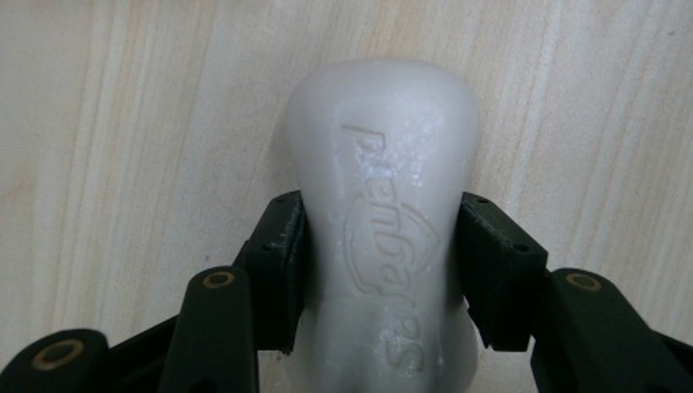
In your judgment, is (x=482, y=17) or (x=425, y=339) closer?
(x=425, y=339)

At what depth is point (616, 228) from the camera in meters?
0.112

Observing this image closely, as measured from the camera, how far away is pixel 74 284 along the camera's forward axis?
122mm

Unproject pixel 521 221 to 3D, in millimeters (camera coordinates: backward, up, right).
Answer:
(-114, -8, 56)

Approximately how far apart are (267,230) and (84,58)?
99 mm

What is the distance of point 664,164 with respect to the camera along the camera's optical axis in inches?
4.37

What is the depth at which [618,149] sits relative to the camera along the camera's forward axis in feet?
0.366

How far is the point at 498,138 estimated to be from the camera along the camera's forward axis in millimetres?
113

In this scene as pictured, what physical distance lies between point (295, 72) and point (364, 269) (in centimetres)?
7.3

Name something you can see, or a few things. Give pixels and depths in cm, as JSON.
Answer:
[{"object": "soap", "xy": [385, 221], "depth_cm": 7.3}]

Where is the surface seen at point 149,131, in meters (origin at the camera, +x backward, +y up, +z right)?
(-0.118, 0.022, -0.066)

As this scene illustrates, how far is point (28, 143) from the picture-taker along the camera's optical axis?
12.1 centimetres

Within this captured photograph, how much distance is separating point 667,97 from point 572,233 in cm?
5.1

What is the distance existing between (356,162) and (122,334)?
10.8cm

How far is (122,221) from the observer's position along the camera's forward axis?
0.120 m

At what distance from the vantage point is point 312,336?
77 millimetres

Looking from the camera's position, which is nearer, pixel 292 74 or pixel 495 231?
pixel 495 231
